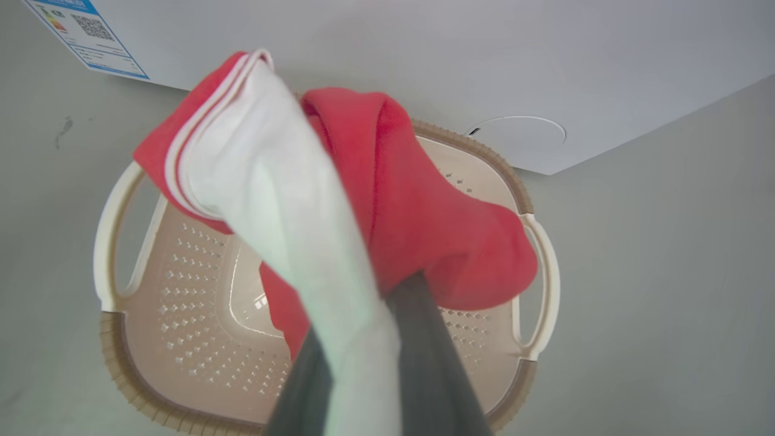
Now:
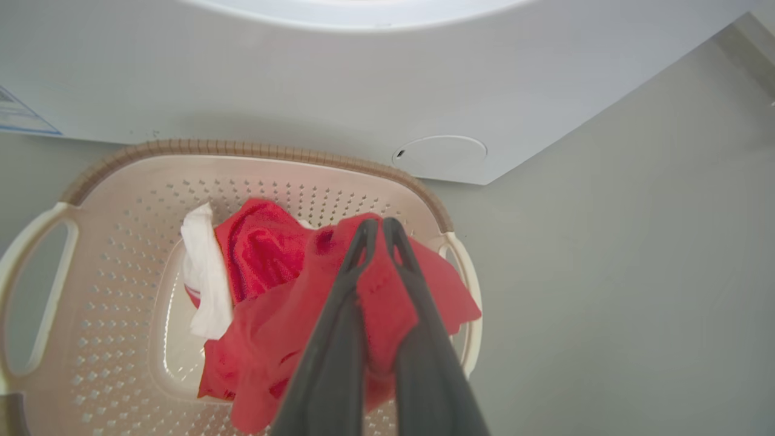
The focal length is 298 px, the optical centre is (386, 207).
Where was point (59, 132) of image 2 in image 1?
[145, 76]
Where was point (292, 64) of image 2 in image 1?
[397, 24]
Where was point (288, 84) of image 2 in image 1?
[386, 46]
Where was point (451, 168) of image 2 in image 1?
[521, 153]
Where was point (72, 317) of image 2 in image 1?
[163, 249]
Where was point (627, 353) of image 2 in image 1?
[670, 364]
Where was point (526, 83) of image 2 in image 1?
[633, 68]
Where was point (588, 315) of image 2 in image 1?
[636, 320]
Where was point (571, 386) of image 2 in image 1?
[610, 387]
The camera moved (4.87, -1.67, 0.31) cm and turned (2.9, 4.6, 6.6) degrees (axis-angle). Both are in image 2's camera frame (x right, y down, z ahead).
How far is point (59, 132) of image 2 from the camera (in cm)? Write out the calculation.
Same point in image 1: (145, 76)
Lens distortion: too large to triangulate
Depth by eye ≈ 32.7 cm
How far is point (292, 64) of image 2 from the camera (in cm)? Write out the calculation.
Same point in image 1: (397, 24)
Lens distortion: small
With the camera's turn undone = (397, 24) rotated by (-2.9, -4.6, -6.6) degrees = (353, 45)
Disparity in x = 353 - 292 = 61 px
Pixels from centre = 353 - 386 = -33 px
Depth = (focal length · move right - pixels from centre · move ahead) / disparity = (298 · 4.87 - (-33) · 0.31) / 61 = (1451.26 - (-10.23)) / 61 = 1461.49 / 61 = 24.0 cm
